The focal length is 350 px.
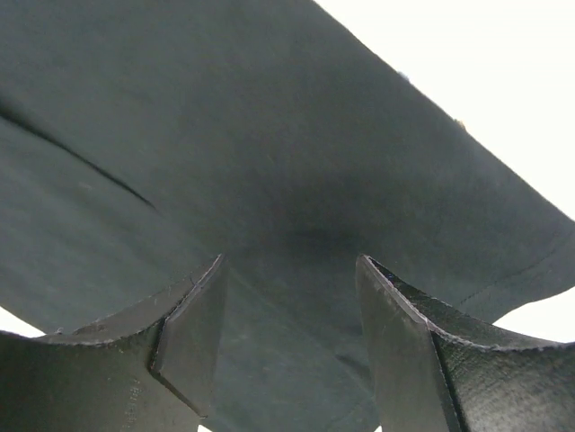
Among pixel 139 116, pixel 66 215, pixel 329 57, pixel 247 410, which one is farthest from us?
pixel 247 410

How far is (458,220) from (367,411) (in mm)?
134

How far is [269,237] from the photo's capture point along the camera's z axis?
0.605 ft

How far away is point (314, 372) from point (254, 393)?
45 mm

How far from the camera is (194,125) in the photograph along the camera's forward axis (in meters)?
0.17

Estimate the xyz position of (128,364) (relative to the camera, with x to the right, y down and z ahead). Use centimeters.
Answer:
(-2.9, 2.5, 6.1)

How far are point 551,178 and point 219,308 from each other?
0.500 feet

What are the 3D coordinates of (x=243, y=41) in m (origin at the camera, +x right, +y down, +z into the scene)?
(-0.022, -0.078, 0.152)

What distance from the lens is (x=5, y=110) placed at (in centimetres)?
17.9

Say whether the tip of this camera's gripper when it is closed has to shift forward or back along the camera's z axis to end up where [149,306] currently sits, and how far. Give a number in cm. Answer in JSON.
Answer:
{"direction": "back", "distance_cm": 5.8}

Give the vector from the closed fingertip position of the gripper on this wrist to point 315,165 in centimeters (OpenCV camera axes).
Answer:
(1.1, -4.5, 1.8)

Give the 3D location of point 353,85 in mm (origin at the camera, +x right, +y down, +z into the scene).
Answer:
(25, -59, 152)

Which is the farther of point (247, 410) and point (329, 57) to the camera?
point (247, 410)

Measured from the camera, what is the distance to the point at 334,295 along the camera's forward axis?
0.19 metres

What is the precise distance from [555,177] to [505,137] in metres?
0.03

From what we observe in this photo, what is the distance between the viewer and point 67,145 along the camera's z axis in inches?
7.15

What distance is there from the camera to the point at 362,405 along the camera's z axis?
0.22 meters

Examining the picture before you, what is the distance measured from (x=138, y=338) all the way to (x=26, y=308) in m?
0.22

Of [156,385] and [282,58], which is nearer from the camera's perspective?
[156,385]

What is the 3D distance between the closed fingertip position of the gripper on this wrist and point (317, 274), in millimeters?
43

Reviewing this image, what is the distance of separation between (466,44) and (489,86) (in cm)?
2.0

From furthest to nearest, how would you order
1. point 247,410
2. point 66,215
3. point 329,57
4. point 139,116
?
point 247,410, point 66,215, point 139,116, point 329,57

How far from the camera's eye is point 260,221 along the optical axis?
0.597ft

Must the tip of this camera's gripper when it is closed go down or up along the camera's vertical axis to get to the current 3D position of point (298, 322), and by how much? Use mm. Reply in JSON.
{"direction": "down", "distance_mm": 40}

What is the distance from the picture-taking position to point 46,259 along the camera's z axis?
0.21 meters

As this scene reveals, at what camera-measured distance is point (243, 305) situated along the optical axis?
0.20 metres

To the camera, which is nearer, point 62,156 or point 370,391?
point 62,156
